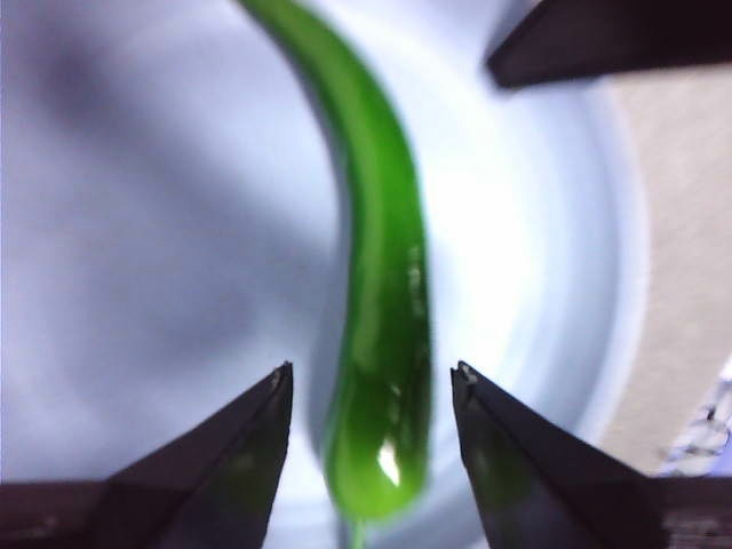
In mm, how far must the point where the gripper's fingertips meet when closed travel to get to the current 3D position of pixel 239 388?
110

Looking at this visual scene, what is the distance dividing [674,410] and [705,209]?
0.107 m

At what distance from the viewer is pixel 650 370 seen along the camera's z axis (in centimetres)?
26.6

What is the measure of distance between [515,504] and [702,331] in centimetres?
23.3

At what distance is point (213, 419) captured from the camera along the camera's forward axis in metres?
0.100

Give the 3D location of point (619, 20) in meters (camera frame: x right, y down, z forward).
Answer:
(0.059, -0.062, 0.126)

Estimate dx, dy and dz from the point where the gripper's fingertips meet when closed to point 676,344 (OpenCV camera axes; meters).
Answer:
(0.156, 0.009, 0.137)

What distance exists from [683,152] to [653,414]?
0.140 m

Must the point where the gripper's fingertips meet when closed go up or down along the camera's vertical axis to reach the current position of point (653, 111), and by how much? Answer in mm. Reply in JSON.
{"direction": "up", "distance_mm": 115}

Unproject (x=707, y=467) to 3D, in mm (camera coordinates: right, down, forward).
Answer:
(170, 98, 267)

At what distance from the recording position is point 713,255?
10.93 inches

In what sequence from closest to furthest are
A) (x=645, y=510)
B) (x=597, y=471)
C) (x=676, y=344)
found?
1. (x=645, y=510)
2. (x=597, y=471)
3. (x=676, y=344)

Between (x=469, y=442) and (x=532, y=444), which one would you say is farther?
(x=469, y=442)

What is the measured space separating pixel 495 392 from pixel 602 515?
46 millimetres

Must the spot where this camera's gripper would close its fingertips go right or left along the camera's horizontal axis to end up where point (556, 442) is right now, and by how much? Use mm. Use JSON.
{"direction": "right", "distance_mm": 31}

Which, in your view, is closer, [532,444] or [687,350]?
[532,444]

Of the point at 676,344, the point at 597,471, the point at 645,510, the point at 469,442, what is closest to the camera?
the point at 645,510

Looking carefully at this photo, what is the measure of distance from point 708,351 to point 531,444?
23.5cm

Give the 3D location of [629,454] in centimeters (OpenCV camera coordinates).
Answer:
(12.7, 9.0, 26.1)

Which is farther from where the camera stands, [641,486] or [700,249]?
[700,249]

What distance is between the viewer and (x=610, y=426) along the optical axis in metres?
0.261

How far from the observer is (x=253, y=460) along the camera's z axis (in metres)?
0.100

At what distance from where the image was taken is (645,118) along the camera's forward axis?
27.8 cm

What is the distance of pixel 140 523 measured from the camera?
62mm

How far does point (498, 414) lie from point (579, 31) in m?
0.100

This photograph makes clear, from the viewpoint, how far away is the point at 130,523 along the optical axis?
0.198 ft

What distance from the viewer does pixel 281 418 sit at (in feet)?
0.385
